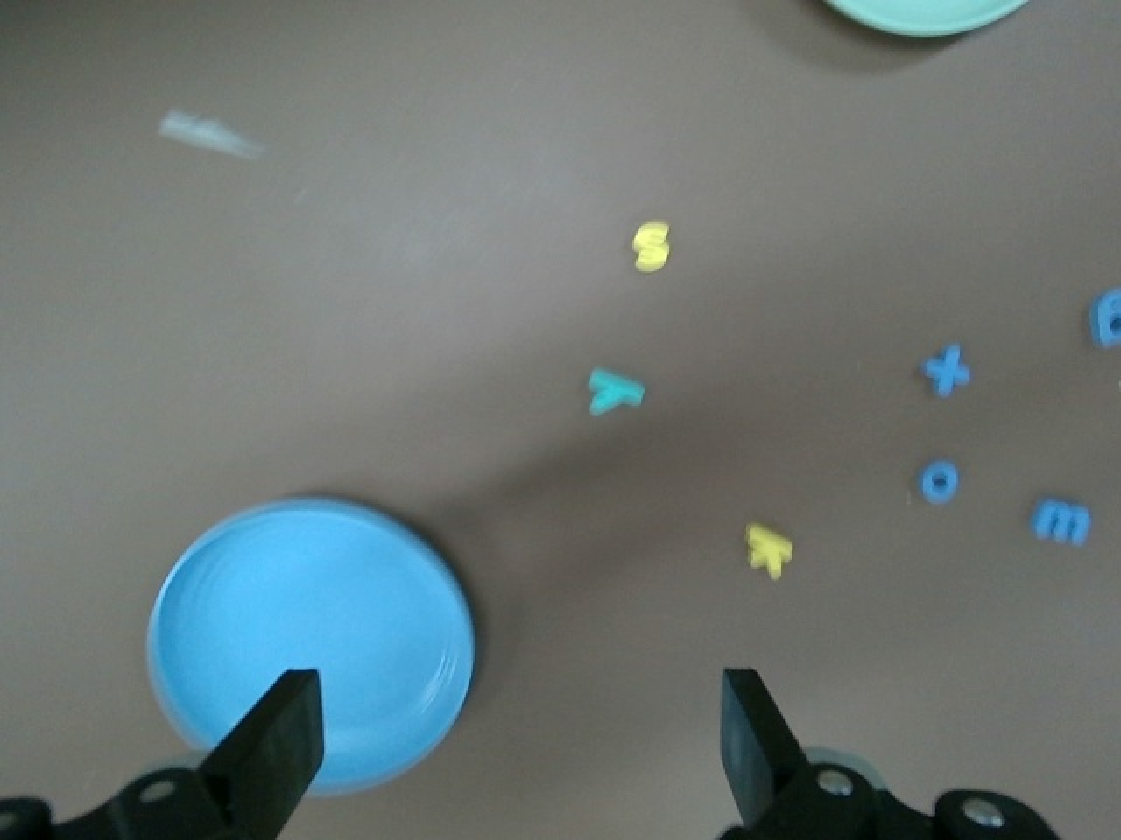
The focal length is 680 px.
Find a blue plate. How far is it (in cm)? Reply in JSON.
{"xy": [324, 585], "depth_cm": 43.4}
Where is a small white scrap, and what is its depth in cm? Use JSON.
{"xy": [181, 126], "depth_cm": 38.0}
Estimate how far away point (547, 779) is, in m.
0.483
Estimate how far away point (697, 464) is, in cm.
44.2
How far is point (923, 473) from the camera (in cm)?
45.2
